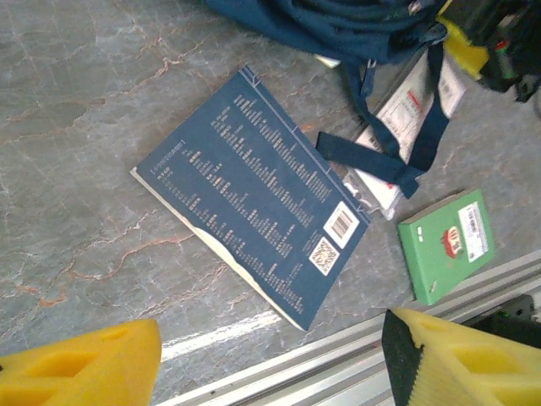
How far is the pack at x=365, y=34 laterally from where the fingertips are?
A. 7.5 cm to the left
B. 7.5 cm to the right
B

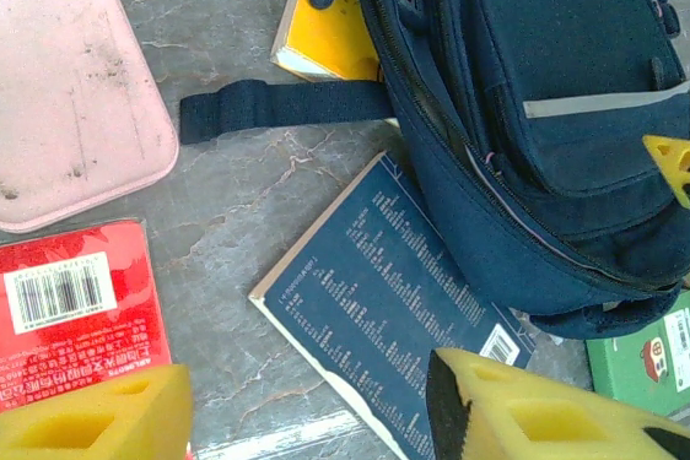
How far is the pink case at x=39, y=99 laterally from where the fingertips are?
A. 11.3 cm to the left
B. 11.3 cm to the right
A

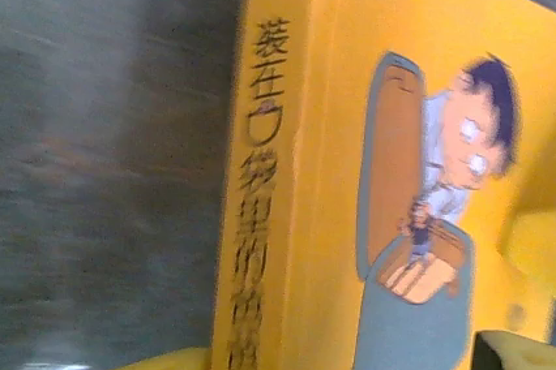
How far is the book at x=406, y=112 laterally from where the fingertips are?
1.5 cm to the right

